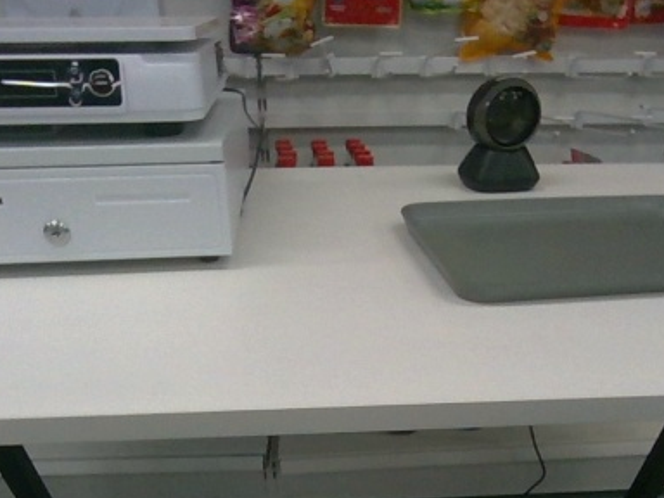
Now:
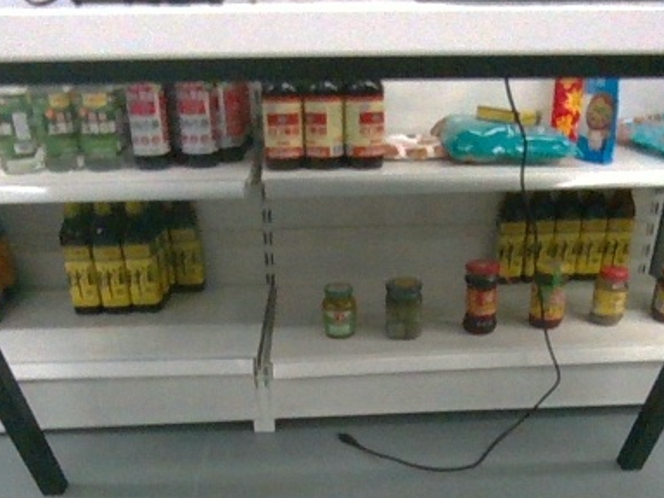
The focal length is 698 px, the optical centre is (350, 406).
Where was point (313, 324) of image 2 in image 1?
hidden
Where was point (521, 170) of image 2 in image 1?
hidden
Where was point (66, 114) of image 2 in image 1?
hidden
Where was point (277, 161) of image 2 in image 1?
hidden
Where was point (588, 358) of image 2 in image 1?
[572, 454]
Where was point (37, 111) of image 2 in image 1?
hidden
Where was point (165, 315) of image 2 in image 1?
hidden
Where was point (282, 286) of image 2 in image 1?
hidden
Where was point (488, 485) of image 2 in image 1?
out of view
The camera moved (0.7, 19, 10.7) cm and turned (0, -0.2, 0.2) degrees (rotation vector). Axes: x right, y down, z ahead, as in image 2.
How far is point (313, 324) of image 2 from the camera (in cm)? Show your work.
In image 1: hidden, so can't triangulate
Depth ~ 147.4 cm
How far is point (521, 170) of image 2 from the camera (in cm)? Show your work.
In image 1: hidden, so can't triangulate
Depth ~ 117.5 cm
